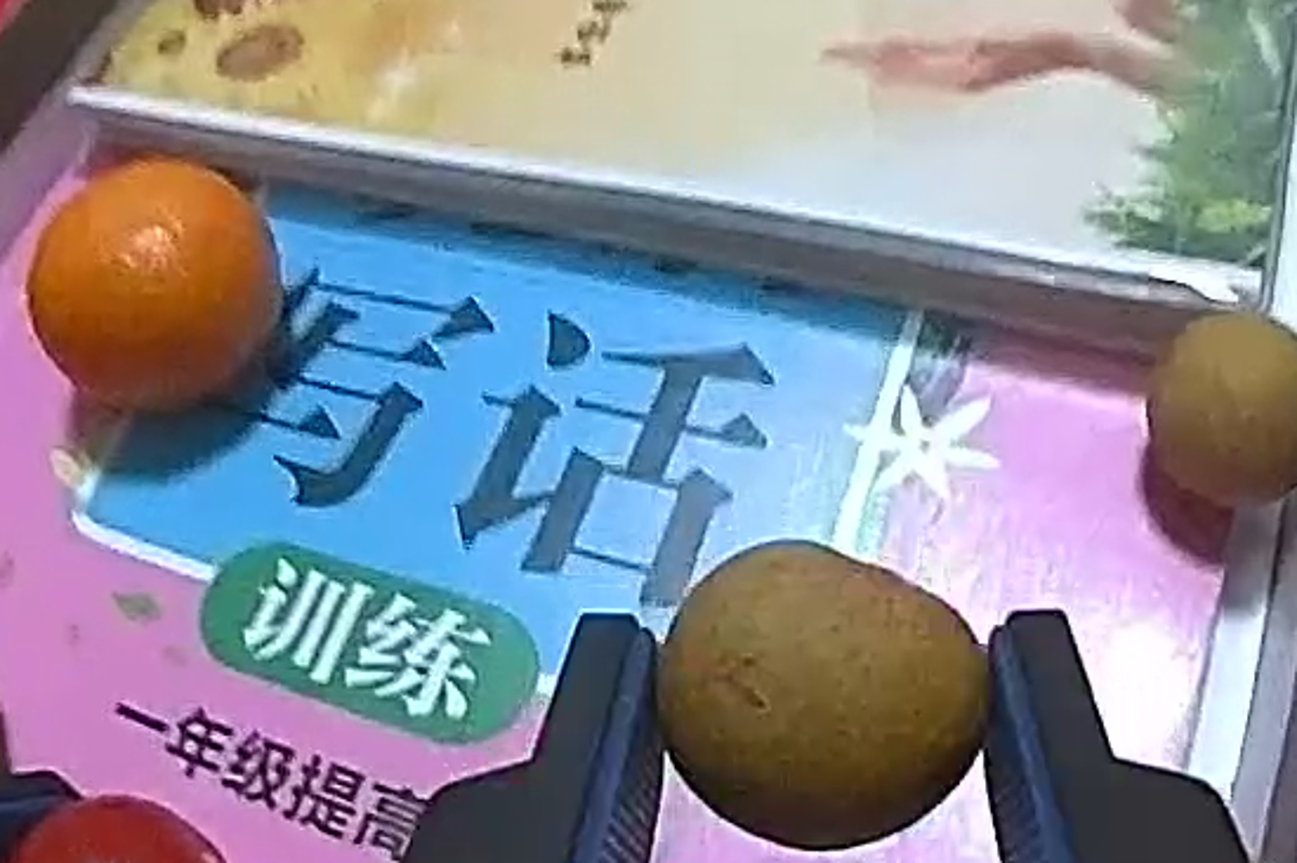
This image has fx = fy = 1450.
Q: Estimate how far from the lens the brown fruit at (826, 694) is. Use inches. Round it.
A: Its depth is about 4 in.
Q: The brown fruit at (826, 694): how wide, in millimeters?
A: That'd be about 26 mm.
